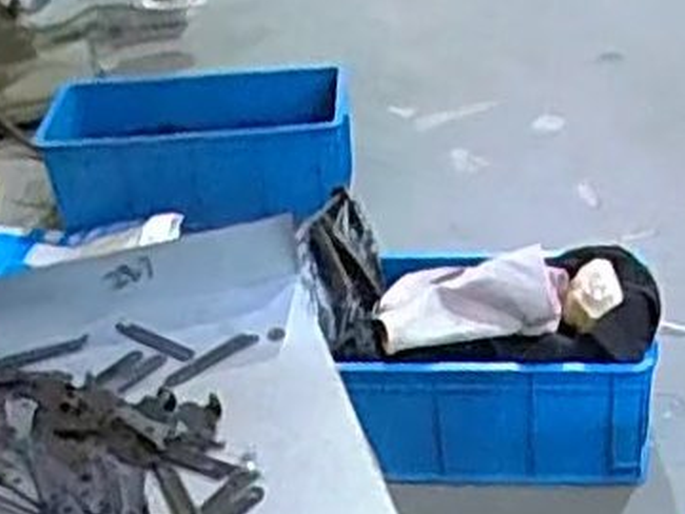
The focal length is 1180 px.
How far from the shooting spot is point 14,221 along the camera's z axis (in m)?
2.455

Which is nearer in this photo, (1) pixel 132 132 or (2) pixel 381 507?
(2) pixel 381 507

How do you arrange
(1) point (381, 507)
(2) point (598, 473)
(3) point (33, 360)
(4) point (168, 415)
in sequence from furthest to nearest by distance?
(2) point (598, 473) > (3) point (33, 360) > (4) point (168, 415) > (1) point (381, 507)

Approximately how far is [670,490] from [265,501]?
1257mm

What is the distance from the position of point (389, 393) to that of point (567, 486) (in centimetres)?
29.6

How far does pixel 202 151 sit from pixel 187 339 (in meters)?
1.814

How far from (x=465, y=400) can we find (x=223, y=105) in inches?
41.86

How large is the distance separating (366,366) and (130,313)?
0.971 m

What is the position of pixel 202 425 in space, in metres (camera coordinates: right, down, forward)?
(-0.066, 0.080, 0.565)

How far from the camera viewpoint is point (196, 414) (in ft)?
1.876

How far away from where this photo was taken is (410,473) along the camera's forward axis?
1662 millimetres

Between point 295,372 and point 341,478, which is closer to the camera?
point 341,478

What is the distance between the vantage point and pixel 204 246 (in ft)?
2.217

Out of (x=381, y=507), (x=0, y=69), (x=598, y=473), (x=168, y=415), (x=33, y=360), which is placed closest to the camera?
(x=381, y=507)

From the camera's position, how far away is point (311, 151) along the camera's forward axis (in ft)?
7.844

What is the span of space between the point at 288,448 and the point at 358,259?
1.287 meters

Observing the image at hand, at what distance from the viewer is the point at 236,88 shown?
2487mm

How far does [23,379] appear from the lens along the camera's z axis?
0.611 metres

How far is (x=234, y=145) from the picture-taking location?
2.394 m

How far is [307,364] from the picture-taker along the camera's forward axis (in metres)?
0.603

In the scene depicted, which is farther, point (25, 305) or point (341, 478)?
point (25, 305)

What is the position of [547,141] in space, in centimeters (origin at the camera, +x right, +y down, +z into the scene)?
(46.1, -26.0, 263.8)

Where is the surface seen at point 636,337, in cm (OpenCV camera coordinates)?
(39.5, 10.9, 155.4)
